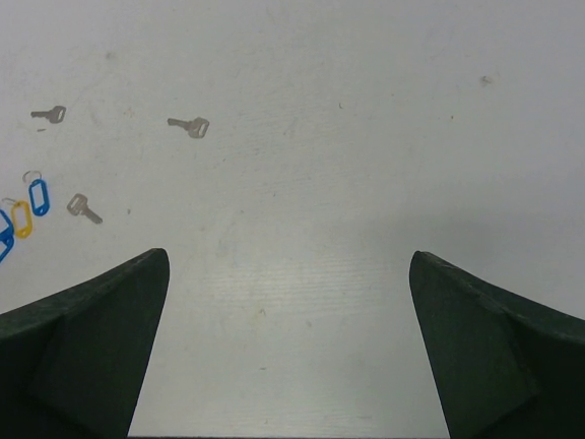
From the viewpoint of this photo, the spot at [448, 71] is 40 cm away.
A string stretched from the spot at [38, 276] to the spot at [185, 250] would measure 18 cm.
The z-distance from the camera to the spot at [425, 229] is 36 cm.
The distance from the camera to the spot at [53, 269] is 44 cm.
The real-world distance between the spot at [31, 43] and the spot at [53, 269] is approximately 34 cm.
